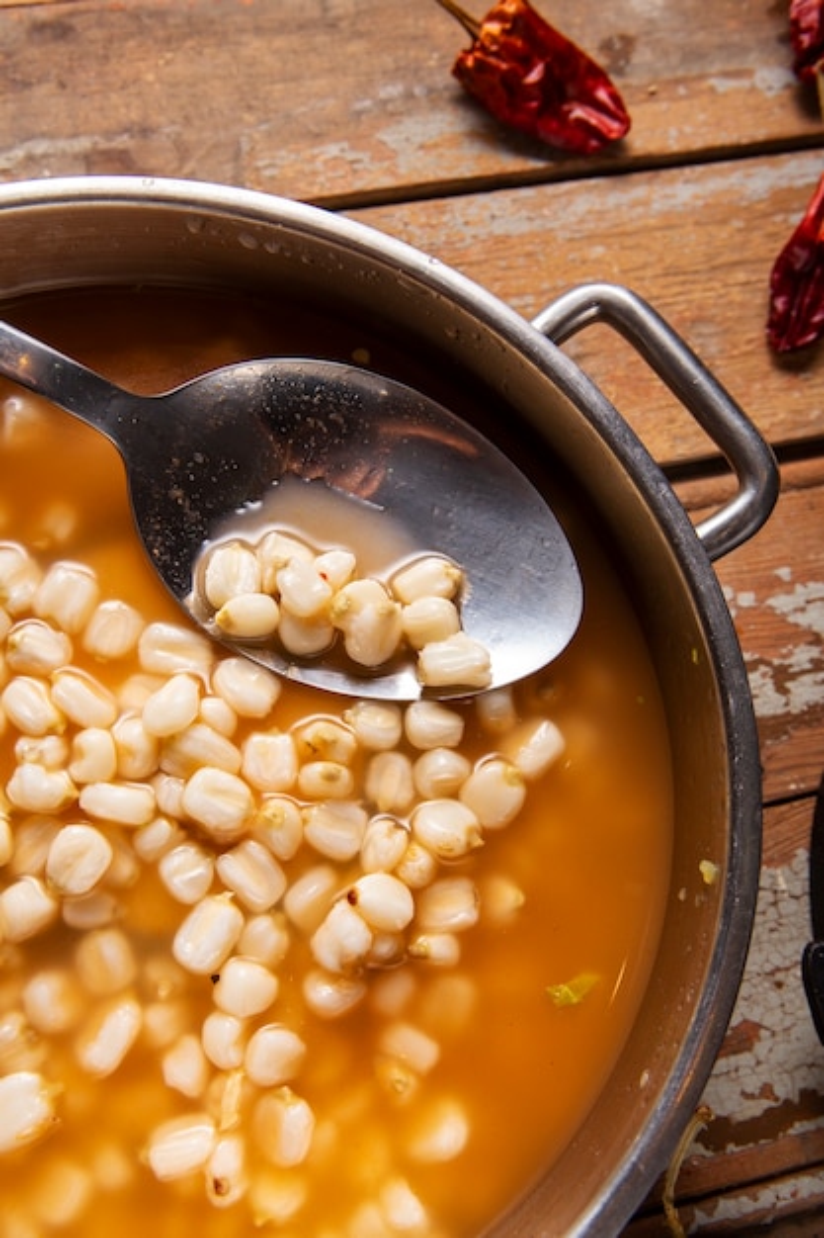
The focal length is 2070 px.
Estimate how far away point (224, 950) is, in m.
0.498
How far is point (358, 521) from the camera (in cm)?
52.1
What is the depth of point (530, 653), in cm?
51.5
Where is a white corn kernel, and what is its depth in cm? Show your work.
Pixel: (208, 934)
Edges: (186, 970), (230, 898)
Apparent size = √((230 - 186)² + (970 - 898)²) = 84 px
Physical size ≈ 2.0 cm
Distance from the camera = focal length × physical size / apparent size = 2070 × 2.0 / 84 = 49.3 cm
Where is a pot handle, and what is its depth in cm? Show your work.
Pixel: (692, 398)
Edges: (587, 283), (769, 513)
Apparent size = √((769 - 587)² + (513 - 283)²) = 293 px
Physical size ≈ 6.9 cm
Distance from the camera = focal length × physical size / apparent size = 2070 × 6.9 / 293 = 48.7 cm
